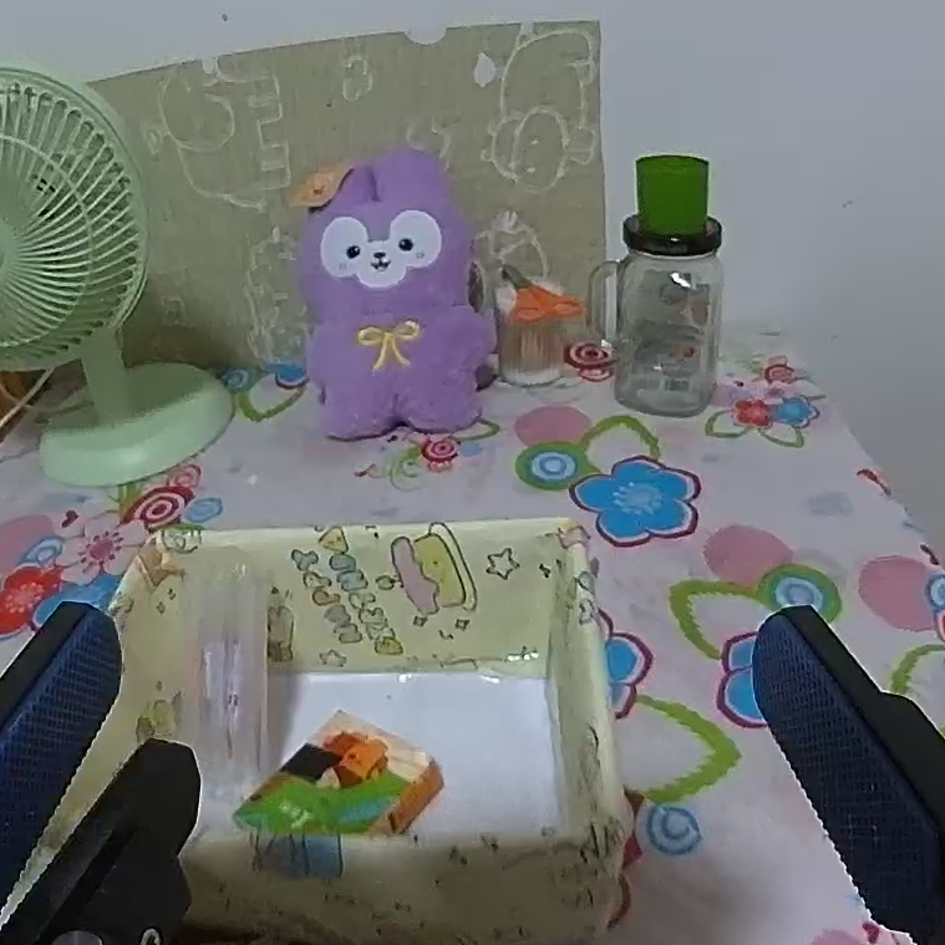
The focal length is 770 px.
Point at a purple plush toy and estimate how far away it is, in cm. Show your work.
Location: (402, 345)
Endpoints: (304, 299), (467, 285)
Size in the image = sqrt((467 - 304)^2 + (299 - 285)^2) = 164 px
Real size: about 12.3 cm
Depth = focal length * real size / size in the image = 770 * 12.3 / 164 = 57.8 cm
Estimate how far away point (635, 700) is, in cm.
33.9
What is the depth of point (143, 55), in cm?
57.0
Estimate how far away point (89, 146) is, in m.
0.41
